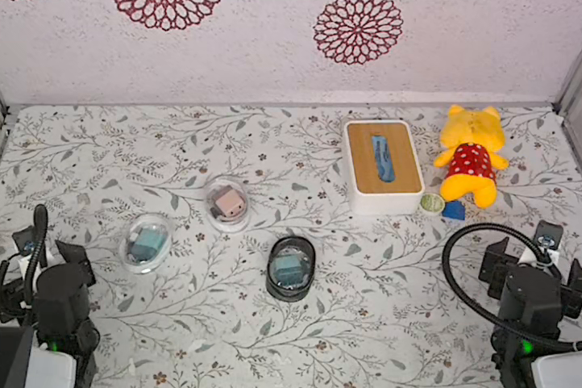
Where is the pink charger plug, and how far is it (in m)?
(229, 201), 1.060 m
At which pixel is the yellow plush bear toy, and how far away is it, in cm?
(473, 159), 106.2 cm
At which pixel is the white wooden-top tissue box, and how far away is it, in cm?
(383, 165), 110.4 cm
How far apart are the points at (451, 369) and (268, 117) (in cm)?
58.5
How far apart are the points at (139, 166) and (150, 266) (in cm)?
23.1
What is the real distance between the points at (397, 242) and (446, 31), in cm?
42.3
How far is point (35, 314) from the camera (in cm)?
70.8
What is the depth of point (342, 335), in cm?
92.7
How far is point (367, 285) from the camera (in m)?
0.978
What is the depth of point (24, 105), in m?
1.255
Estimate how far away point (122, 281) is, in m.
0.987
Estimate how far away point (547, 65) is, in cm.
120.7
